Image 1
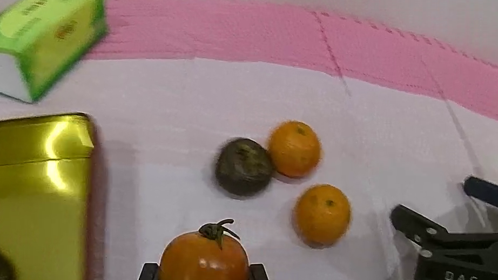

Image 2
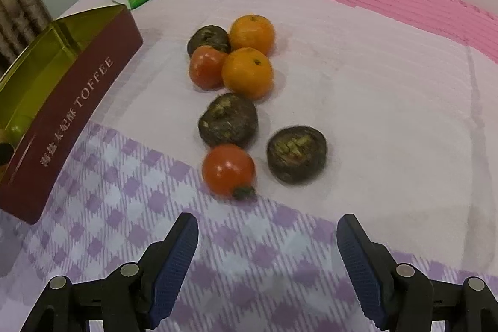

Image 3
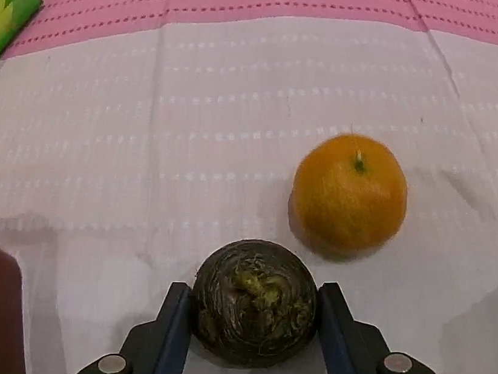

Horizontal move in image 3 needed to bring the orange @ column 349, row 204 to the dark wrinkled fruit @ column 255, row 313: left.
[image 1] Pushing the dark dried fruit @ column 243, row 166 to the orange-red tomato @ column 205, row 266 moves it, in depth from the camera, closer
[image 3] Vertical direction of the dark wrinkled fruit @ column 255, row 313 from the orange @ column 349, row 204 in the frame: down
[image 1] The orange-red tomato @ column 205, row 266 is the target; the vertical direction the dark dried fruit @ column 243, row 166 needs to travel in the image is down.
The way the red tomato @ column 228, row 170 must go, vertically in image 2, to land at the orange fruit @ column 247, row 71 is up.
